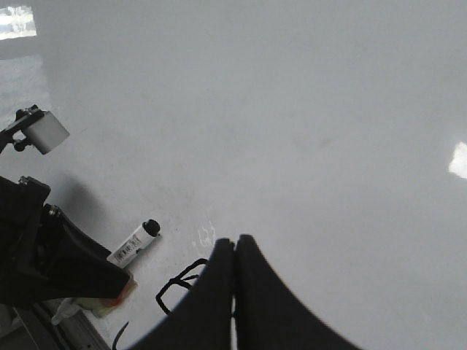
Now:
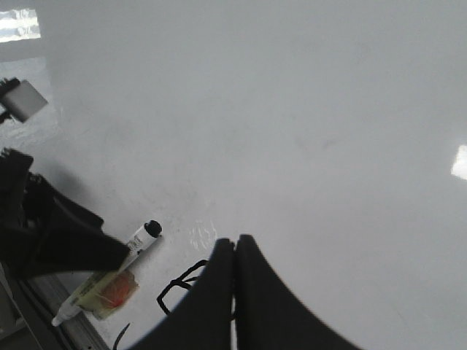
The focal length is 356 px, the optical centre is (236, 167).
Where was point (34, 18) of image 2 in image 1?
[30, 15]
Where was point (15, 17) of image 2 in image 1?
[10, 14]
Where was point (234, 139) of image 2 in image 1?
[232, 138]
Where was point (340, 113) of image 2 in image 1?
[337, 112]
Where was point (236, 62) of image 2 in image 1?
[234, 61]
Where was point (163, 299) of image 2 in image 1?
[161, 297]
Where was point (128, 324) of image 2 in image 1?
[127, 322]
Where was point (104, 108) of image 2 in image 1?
[102, 106]
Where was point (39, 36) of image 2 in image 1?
[35, 33]
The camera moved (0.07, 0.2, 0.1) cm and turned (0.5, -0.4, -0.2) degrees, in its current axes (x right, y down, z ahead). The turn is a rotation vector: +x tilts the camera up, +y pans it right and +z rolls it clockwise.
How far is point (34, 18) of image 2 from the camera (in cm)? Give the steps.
Match in image 1: (30, 15)
Lens distortion: small
Corrected for the turn = (30, 15) rotated by (-0.5, 0.4, 0.2) degrees = (35, 19)
Parallax in x = 35 - 34 = 1 px, too small to triangulate
Depth ≈ 55.9 cm
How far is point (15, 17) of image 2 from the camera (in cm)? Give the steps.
Match in image 1: (10, 14)
Lens distortion: small
Corrected for the turn = (10, 14) rotated by (-0.5, 0.4, 0.2) degrees = (15, 18)
Parallax in y = 18 - 17 = 1 px, too small to triangulate
Depth ≈ 58.7 cm
